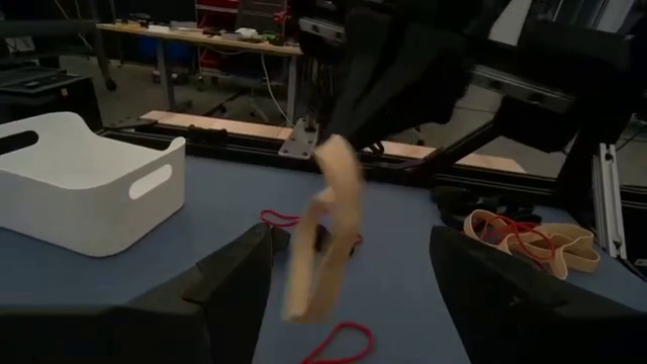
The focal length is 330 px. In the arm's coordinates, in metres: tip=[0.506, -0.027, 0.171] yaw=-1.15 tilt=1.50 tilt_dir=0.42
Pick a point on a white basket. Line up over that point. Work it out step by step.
White basket: at (93, 187)
Going straight down, the gripper lands: below the image
Gap right in the image ≈ -0.197 m
Gap up in the image ≈ 0.150 m
Image right, in the arm's axes = (cos(yaw), sin(yaw)) = (cos(-1.15), sin(-1.15)) = (0.408, -0.913)
Image up, in the arm's axes = (-sin(yaw), cos(yaw)) = (0.913, 0.408)
Move = gap right · image right + gap up · image up = -0.197 · (0.408, -0.913) + 0.150 · (0.913, 0.408) = (0.057, 0.241) m
Goal = tip + move = (0.506, -0.027) + (0.057, 0.241) = (0.563, 0.214) m
Length of the move = √(0.057² + 0.241²) = 0.248 m
Already lined up (within 0.02 m)? 0.248 ≥ 0.02, so no
